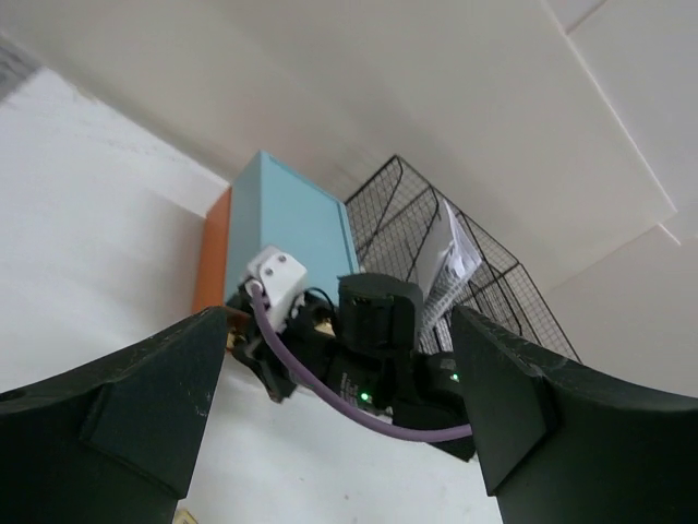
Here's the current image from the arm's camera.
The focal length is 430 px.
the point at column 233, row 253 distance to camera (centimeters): 49.6
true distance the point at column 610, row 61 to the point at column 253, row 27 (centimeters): 57.8
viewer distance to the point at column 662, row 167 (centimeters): 85.4
